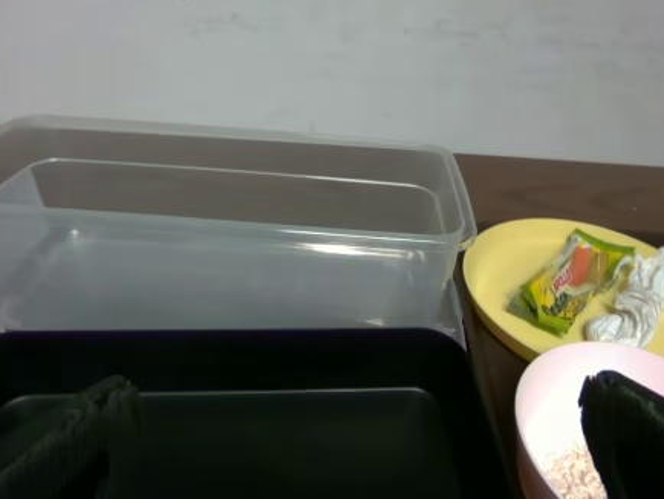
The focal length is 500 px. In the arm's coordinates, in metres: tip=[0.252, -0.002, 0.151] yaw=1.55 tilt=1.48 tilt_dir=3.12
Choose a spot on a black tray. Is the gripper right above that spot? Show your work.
Black tray: at (299, 414)
Going straight down, the gripper lands: below the picture
Offset right in the picture ~ -0.020 m
Offset up in the picture ~ 0.120 m
Picture right, in the arm's axes = (cos(yaw), sin(yaw)) = (cos(1.55), sin(1.55)) = (0.021, 1.000)
Picture up, in the arm's axes = (-sin(yaw), cos(yaw)) = (-1.000, 0.021)
Move = offset right * picture right + offset up * picture up = -0.020 * (0.021, 1.000) + 0.120 * (-1.000, 0.021) = (-0.120, -0.017) m
Goal = tip + move = (0.252, -0.002) + (-0.120, -0.017) = (0.132, -0.019) m
Length of the move = sqrt((-0.120)**2 + (-0.017)**2) = 0.121 m
Lined up (within 0.02 m)? 0.121 >= 0.02, so no
